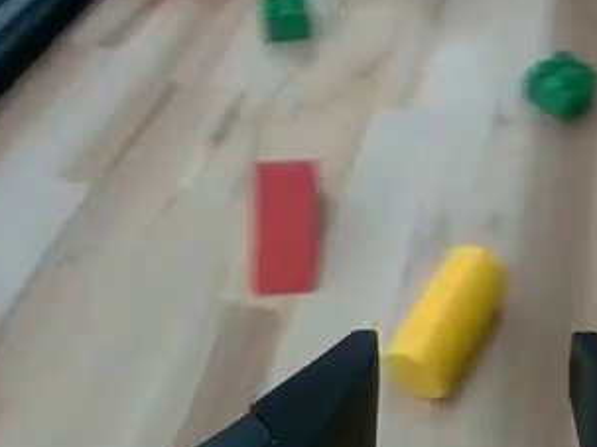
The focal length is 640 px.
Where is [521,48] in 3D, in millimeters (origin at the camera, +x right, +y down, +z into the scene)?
(143, -113, 397)

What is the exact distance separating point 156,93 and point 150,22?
0.260 feet

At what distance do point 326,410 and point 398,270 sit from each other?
9.01 inches

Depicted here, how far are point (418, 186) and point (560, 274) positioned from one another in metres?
0.09

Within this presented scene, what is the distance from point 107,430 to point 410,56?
276 millimetres

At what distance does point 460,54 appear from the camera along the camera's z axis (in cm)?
40.1

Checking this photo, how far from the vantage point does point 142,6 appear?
0.48 metres

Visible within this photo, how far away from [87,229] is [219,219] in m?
0.07

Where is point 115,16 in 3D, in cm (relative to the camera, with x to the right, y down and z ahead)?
(-12.3, -14.2, 47.8)

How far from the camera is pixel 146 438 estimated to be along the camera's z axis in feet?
0.88

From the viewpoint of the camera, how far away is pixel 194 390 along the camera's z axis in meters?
0.28

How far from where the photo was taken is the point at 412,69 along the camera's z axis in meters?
0.40

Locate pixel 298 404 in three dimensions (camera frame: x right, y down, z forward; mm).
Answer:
(0, 22, 78)

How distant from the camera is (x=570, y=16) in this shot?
1.350 feet

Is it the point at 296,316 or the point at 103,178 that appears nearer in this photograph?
the point at 296,316

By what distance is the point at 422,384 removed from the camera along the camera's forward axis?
0.25 m

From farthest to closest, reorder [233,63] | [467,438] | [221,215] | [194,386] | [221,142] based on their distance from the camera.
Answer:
[233,63], [221,142], [221,215], [194,386], [467,438]

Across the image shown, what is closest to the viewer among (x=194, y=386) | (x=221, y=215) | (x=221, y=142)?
(x=194, y=386)

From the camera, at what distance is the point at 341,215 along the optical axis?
32.8cm

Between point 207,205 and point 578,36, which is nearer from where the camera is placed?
point 207,205

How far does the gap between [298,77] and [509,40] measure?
0.14 m

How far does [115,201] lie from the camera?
1.176ft

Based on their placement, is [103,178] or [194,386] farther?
[103,178]
